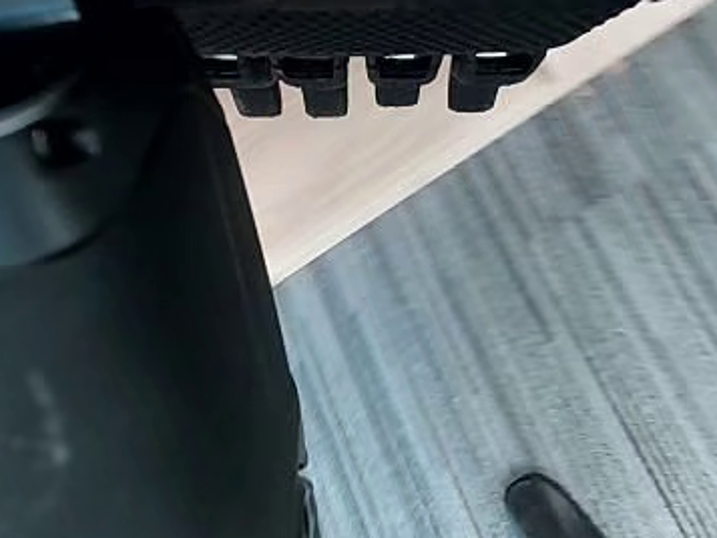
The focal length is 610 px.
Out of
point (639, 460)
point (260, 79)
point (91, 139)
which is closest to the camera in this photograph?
point (91, 139)

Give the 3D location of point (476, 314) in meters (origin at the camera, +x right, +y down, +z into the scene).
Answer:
(0.126, 0.048, 0.643)

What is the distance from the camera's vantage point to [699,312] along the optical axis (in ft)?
1.76

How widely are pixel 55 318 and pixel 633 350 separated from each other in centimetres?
58.7

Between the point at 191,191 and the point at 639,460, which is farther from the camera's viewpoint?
the point at 639,460

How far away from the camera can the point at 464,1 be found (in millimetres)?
62

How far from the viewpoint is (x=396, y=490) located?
682mm

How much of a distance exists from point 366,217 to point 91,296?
0.66m

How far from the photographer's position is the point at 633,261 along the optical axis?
1.850 ft

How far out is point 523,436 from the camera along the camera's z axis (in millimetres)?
610

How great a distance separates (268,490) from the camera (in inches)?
2.82

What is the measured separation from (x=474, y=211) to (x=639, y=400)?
24.4cm

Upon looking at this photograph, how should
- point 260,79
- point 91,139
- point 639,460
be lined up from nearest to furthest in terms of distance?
point 91,139 < point 260,79 < point 639,460

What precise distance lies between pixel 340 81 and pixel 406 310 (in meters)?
0.56

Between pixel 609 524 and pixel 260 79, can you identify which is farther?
pixel 609 524

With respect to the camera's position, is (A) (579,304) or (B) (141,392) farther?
(A) (579,304)

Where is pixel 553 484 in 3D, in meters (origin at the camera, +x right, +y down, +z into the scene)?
(0.188, 0.207, 0.589)

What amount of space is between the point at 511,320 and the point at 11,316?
603 millimetres

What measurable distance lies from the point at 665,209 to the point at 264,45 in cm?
55.9

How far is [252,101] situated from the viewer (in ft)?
0.44

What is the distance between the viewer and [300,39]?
7.8 cm

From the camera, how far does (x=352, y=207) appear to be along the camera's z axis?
0.69 meters

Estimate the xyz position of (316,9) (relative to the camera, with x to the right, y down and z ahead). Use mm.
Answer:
(-5, -28, 65)
